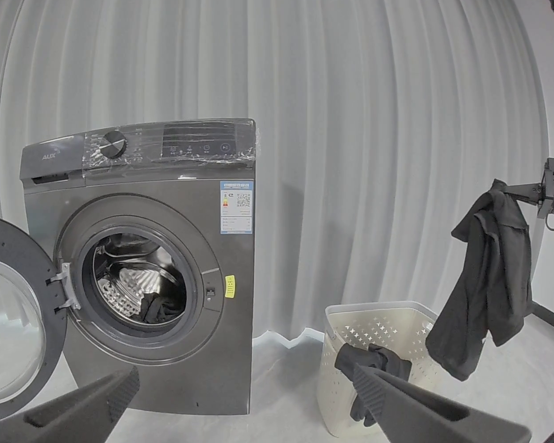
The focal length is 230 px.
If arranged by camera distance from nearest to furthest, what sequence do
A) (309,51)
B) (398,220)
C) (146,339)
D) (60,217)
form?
(60,217) < (146,339) < (309,51) < (398,220)

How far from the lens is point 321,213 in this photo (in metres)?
1.012

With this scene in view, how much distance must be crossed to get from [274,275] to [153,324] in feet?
1.922

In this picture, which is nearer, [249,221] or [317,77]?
[249,221]

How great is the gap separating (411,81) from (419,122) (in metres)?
0.192

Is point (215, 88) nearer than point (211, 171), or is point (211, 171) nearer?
point (211, 171)

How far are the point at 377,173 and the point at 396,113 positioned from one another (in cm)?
28.3

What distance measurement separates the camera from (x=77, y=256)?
0.428 m

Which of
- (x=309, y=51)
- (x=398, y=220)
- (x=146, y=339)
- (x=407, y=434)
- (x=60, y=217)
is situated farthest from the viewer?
(x=398, y=220)

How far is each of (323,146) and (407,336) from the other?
0.809 metres

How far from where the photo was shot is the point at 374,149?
0.972m

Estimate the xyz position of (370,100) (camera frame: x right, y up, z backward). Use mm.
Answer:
(399, 512, -907)

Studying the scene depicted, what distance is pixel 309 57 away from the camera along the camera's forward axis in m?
0.826

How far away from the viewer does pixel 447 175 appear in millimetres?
1020

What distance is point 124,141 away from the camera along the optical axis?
406 millimetres

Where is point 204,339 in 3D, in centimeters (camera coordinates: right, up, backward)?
(-17.9, -29.7, -51.2)

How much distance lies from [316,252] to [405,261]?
458 millimetres

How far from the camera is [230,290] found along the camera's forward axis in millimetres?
499

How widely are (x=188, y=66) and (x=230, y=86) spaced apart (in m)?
0.204

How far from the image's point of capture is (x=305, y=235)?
0.950 meters

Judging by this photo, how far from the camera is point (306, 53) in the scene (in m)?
0.822

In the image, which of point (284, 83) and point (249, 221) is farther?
point (284, 83)

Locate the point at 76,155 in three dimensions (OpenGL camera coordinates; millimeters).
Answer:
(-436, 165, -390)
